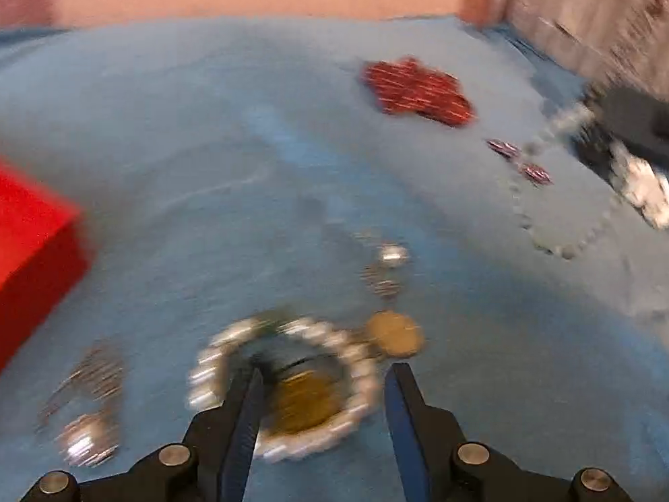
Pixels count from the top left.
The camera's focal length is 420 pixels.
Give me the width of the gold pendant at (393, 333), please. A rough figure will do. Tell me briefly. Approximately 3 centimeters.
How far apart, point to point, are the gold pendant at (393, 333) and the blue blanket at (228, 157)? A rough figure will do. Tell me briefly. Around 15 centimeters, point to point.
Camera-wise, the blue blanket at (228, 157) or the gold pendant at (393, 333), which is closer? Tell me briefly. The gold pendant is closer.
